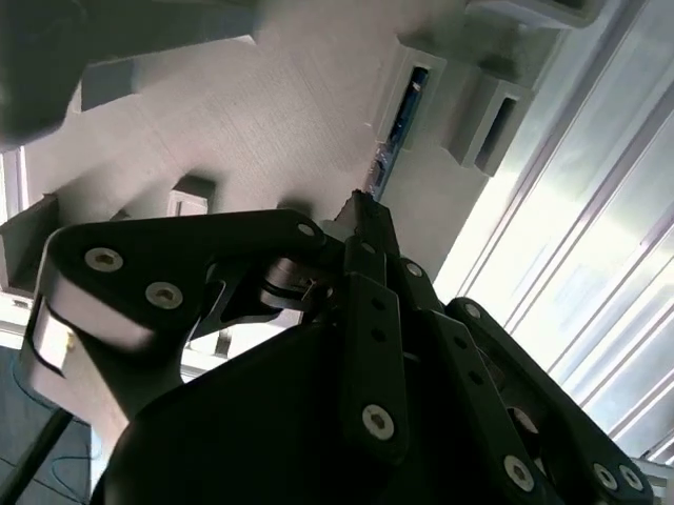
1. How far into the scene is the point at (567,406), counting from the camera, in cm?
9.7
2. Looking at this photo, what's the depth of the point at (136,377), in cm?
7.2
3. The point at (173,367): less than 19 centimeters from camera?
Yes
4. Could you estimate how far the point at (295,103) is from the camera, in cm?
17.8
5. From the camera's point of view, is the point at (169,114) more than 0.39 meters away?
No
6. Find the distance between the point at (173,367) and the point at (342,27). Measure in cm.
14.3
